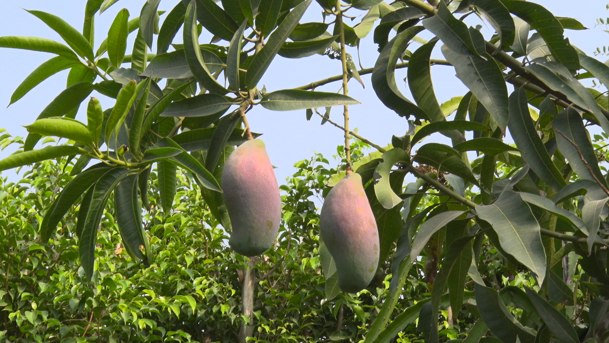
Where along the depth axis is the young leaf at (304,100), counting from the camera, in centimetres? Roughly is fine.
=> around 117cm
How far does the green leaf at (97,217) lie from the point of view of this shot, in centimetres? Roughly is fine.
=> around 127cm
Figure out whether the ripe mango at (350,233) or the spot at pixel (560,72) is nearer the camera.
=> the ripe mango at (350,233)
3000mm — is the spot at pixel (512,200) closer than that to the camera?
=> yes
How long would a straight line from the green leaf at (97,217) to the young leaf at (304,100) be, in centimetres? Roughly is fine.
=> around 37cm
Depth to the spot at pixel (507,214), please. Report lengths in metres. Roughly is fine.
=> around 1.21m
